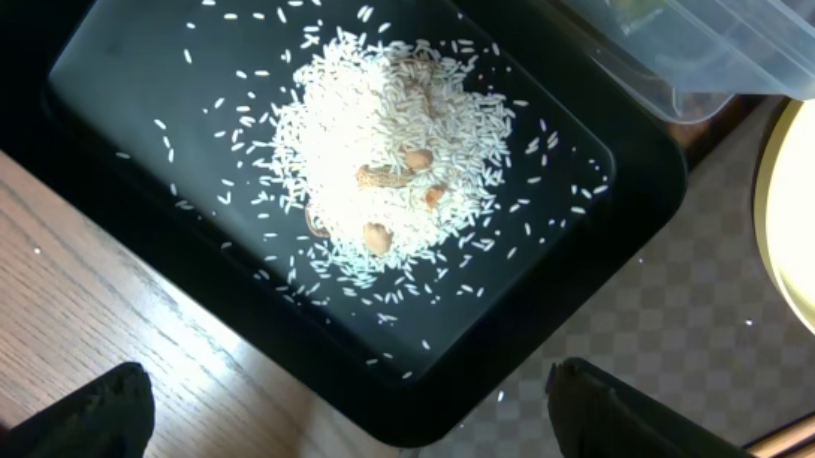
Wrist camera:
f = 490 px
Q: Going 30 cm along the direction the fingers point: short of the black tray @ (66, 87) still? Format: JSON
A: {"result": false}
Q: What direction, left or right, puts the gripper in line with the black tray? Format: JSON
A: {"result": "left"}
Q: Check the wrist cam and decide if the hand goes up or down to aim at the black tray. Format: JSON
A: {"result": "up"}
